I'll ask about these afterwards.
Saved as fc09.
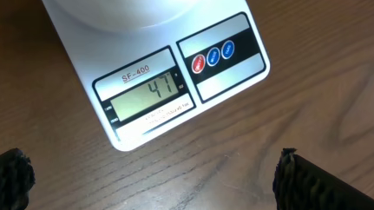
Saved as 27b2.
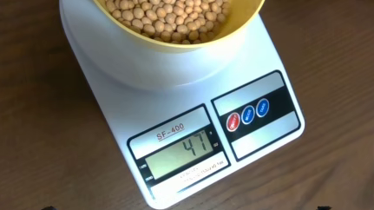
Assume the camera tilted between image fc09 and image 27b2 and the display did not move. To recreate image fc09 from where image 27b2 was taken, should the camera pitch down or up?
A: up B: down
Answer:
B
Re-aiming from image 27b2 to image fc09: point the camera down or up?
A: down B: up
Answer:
A
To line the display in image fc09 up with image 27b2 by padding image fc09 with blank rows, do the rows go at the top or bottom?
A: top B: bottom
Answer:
A
